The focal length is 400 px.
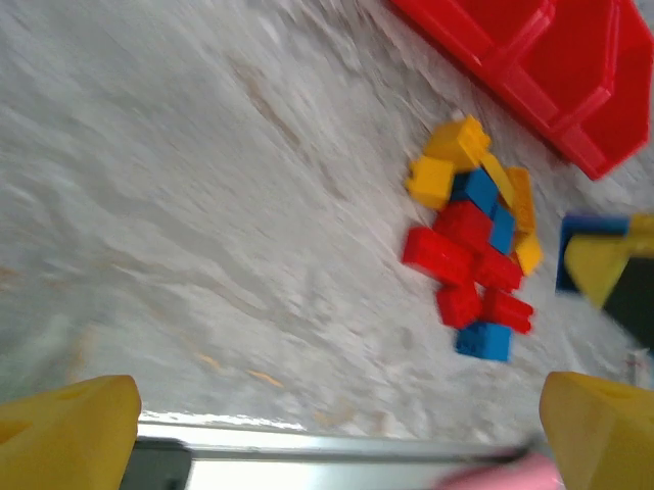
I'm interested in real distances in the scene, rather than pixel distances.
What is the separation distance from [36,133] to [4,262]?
0.208 ft

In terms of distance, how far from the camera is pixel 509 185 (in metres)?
0.372

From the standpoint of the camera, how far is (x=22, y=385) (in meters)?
0.186

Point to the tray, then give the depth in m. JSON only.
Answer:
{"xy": [542, 61], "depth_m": 0.447}

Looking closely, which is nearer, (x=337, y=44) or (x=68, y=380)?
(x=68, y=380)

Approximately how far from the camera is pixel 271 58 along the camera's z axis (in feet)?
0.875

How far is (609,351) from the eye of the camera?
56.6 centimetres

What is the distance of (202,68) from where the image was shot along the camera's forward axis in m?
0.239

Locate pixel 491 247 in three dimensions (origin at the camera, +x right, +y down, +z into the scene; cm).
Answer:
(14.0, 0.2, 35.3)

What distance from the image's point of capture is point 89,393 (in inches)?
3.10

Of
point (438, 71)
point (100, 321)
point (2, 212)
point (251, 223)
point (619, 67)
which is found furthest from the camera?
point (619, 67)

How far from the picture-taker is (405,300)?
1.091ft

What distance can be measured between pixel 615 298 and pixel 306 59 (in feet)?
0.795

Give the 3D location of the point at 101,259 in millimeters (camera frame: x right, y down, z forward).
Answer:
(-119, 7, 206)

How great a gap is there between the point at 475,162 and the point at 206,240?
22.5 centimetres

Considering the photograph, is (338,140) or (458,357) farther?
(458,357)

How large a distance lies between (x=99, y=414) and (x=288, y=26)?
27.0cm

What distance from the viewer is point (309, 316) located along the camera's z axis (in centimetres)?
27.8
